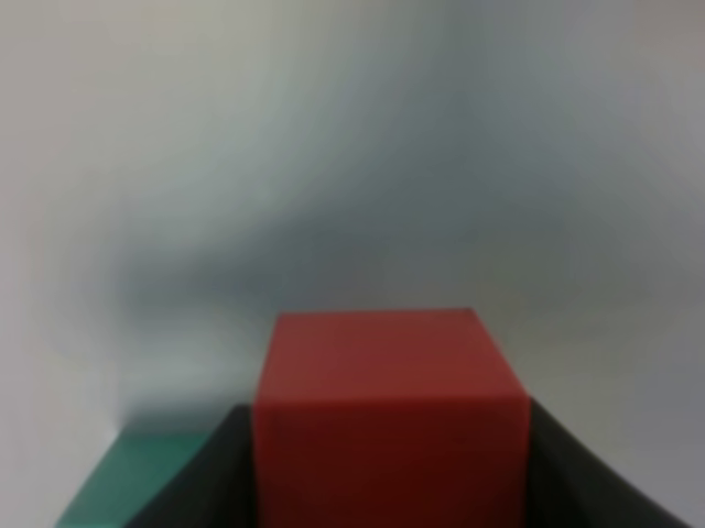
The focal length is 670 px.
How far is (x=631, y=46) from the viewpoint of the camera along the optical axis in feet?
0.49

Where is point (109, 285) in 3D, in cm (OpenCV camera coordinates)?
(-5.8, 0.5, 16.1)

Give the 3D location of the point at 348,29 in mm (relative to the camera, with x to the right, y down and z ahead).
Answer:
(-1, -52, 148)

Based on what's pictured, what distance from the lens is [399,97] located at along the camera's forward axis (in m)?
0.15

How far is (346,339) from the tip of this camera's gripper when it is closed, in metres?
0.02

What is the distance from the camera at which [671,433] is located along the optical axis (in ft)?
0.55

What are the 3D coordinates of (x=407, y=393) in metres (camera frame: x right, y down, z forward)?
(0.008, 0.019, 0.101)

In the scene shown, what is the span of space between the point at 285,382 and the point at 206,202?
0.214ft

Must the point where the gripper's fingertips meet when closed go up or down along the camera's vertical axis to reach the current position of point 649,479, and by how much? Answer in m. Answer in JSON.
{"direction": "down", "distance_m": 0.024}

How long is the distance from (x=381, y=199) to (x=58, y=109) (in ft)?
0.25

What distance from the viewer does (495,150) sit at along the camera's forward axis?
0.504 feet

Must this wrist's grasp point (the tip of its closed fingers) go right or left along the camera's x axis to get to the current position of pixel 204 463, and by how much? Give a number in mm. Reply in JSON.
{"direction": "left", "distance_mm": 24}

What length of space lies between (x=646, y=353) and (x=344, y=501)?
97 mm

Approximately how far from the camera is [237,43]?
14.9 cm

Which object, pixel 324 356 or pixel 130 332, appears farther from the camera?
pixel 130 332

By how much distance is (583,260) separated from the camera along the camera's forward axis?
15.9cm

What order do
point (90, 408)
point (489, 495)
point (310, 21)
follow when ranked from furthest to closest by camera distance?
point (90, 408) > point (310, 21) > point (489, 495)

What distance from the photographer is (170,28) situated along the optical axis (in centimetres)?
14.8

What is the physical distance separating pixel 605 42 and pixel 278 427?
0.362ft

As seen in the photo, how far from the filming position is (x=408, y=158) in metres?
0.15

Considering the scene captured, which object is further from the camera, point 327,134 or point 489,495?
point 327,134

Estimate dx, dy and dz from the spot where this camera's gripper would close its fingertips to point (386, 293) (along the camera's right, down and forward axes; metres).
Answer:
(0.005, -0.023, 0.041)

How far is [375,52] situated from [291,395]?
0.275 feet

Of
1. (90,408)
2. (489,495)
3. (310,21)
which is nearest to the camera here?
(489,495)

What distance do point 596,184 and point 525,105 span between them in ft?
0.08

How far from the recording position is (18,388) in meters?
0.17

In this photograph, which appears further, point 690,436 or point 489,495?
point 690,436
